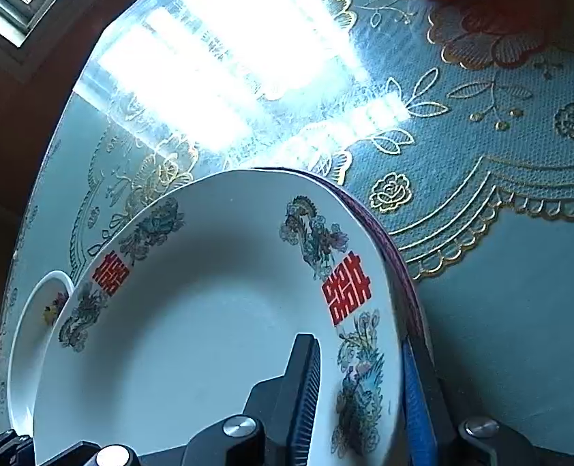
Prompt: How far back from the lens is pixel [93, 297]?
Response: approx. 21.8 centimetres

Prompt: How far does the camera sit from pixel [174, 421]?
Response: approx. 18.2 centimetres

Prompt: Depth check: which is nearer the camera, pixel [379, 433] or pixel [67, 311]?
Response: pixel [379, 433]

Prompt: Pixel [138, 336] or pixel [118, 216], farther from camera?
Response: pixel [118, 216]

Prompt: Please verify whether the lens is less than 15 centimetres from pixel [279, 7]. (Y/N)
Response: N

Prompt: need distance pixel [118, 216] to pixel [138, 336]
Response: approx. 16.2 centimetres

